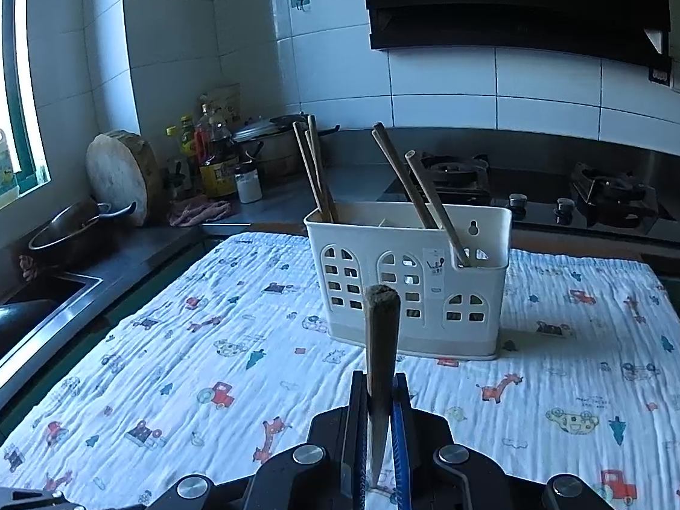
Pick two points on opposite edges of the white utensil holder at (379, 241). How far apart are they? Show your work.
True size ≈ 18.5 cm
Edge pixels: (317, 274), (503, 284)
Size in pixels = √((503 - 317)² + (284 - 274)²) = 186 px
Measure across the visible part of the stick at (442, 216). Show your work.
True size ≈ 11.0 cm
Edge pixels: (409, 151), (467, 266)
Size in pixels = √((467 - 409)² + (266 - 151)²) = 129 px
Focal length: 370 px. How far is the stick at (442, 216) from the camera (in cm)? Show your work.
Depth = focal length · true size / size in pixels = 370 · 11.0 / 129 = 31.6 cm
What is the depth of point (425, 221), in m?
0.31
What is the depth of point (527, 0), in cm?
70.1
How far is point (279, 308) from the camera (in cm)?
48.9
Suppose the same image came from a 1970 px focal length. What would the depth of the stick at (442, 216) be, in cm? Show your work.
Depth = focal length · true size / size in pixels = 1970 · 11.0 / 129 = 168.0 cm
